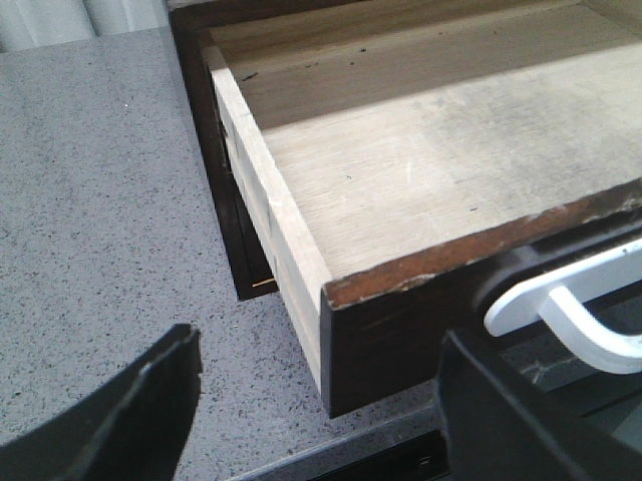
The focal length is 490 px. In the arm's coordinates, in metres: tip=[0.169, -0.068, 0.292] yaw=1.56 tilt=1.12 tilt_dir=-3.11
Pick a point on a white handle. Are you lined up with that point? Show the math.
White handle: at (552, 296)
Spot straight below the gripper: below the image
Error right in the image ≈ 0.075 m
Error up in the image ≈ 0.039 m
Image right, in the arm's axes = (cos(yaw), sin(yaw)) = (cos(1.56), sin(1.56)) = (0.011, 1.000)
Image up, in the arm's axes = (-sin(yaw), cos(yaw)) = (-1.000, 0.011)
Move = error right × image right + error up × image up = 0.075 × (0.011, 1.000) + 0.039 × (-1.000, 0.011) = (-0.038, 0.075) m
New position = tip + move = (0.169, -0.068) + (-0.038, 0.075) = (0.131, 0.007) m
Length of the move = √((-0.038)² + 0.075²) = 0.084 m
Lined up (within 0.02 m)? 0.084 ≥ 0.02, so no
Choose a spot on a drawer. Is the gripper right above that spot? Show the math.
Drawer: at (428, 150)
Spot straight below the gripper: below the image
Error right in the image ≈ 0.059 m
Error up in the image ≈ 0.173 m
Image right, in the arm's axes = (cos(yaw), sin(yaw)) = (cos(1.56), sin(1.56)) = (0.011, 1.000)
Image up, in the arm's axes = (-sin(yaw), cos(yaw)) = (-1.000, 0.011)
Move = error right × image right + error up × image up = 0.059 × (0.011, 1.000) + 0.173 × (-1.000, 0.011) = (-0.172, 0.061) m
New position = tip + move = (0.169, -0.068) + (-0.172, 0.061) = (-0.003, -0.007) m
Length of the move = √((-0.172)² + 0.061²) = 0.182 m
Lined up (within 0.02 m)? 0.182 ≥ 0.02, so no
